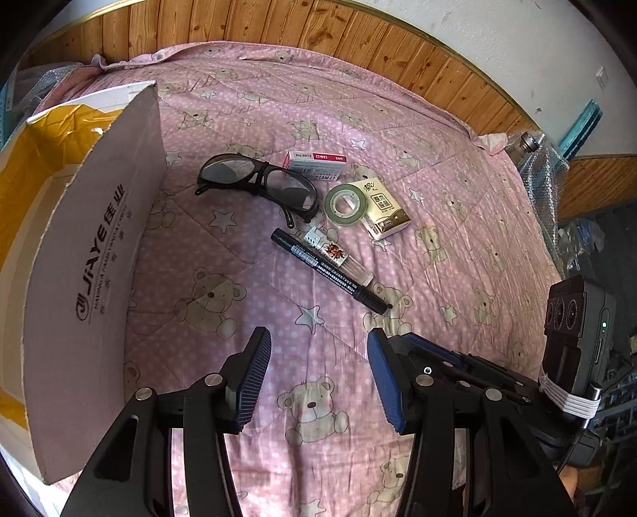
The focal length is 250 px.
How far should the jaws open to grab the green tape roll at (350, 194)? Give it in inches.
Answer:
Approximately 1.9in.
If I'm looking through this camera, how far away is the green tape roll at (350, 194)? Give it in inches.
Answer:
Looks like 10.5in.
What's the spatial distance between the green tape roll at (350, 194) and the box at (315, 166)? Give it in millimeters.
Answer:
approx 53mm
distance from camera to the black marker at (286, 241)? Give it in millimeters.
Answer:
About 234mm from the camera.
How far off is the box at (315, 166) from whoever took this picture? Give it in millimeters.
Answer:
Somewhere near 265mm.
